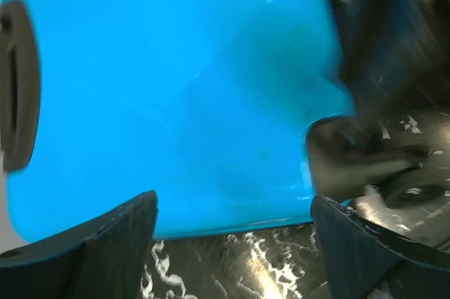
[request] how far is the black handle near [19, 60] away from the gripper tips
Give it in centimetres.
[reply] 34 centimetres
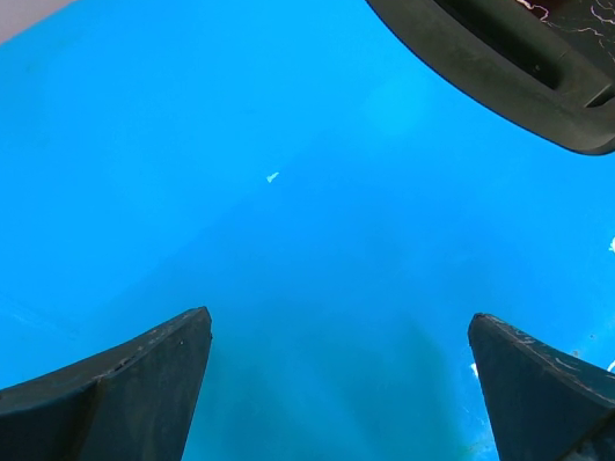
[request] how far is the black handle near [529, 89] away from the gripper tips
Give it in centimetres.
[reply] 17 centimetres
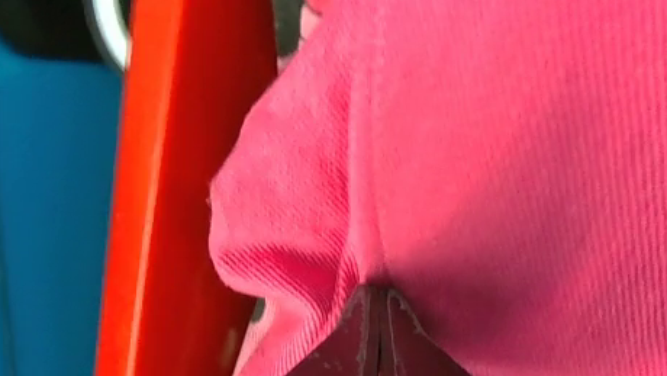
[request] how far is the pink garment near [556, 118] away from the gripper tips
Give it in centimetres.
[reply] 7 centimetres
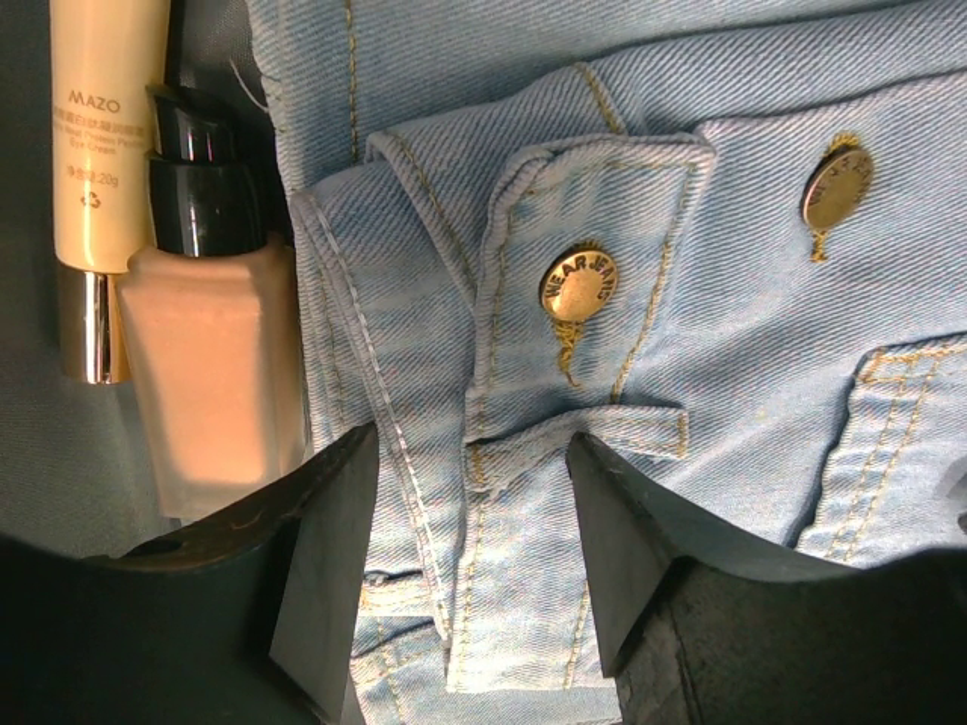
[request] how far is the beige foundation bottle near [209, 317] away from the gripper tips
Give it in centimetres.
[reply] 7 centimetres
